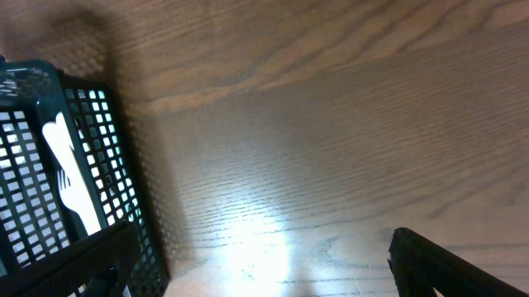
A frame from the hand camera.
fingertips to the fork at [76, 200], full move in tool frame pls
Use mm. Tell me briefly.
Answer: Shift 226mm to the left, 122mm down and 193mm forward.
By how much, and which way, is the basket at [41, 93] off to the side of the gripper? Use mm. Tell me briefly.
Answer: About 245mm to the left, I think.
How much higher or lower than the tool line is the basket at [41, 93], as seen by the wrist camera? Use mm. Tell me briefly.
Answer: Around 3mm up, I think.
